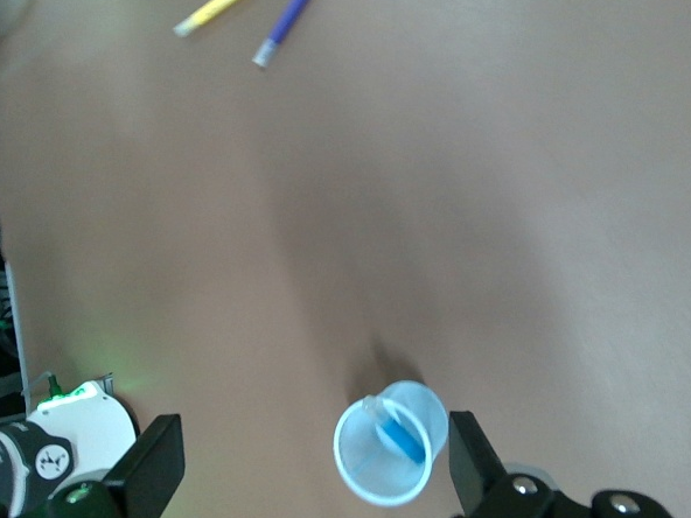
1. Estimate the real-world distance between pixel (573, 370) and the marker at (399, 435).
17.4 centimeters
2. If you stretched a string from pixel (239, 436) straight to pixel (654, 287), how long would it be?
48.0 centimeters
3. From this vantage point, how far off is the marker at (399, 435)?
44.0 centimeters
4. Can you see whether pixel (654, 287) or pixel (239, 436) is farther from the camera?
Pixel (239, 436)
